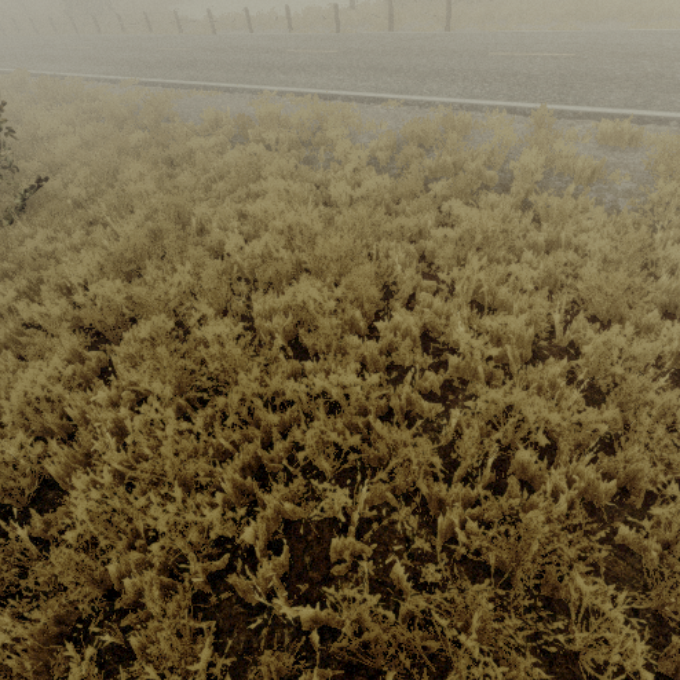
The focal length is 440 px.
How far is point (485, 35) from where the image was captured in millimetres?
14557

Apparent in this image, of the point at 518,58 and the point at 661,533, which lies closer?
the point at 661,533

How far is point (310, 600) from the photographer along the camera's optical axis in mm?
3192

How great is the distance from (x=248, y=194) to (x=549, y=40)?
35.8 ft

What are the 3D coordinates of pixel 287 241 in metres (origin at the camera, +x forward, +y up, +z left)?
(6.28, 1.39, 0.75)

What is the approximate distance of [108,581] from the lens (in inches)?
132

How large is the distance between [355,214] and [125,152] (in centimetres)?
654

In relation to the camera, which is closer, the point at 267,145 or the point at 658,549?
the point at 658,549

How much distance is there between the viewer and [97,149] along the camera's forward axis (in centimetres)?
1045

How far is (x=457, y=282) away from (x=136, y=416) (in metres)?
3.67

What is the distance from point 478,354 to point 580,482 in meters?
1.42

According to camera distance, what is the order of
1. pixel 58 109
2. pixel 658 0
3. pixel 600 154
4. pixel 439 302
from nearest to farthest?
1. pixel 439 302
2. pixel 600 154
3. pixel 58 109
4. pixel 658 0

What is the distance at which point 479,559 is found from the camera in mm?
3127

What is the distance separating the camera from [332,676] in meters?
2.85

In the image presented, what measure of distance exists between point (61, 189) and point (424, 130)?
7.30m

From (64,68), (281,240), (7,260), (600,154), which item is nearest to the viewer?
(281,240)

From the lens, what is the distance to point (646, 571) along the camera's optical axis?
10.1 feet

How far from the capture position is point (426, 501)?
365cm

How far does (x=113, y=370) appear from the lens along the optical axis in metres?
5.25

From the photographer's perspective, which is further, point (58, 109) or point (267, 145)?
point (58, 109)
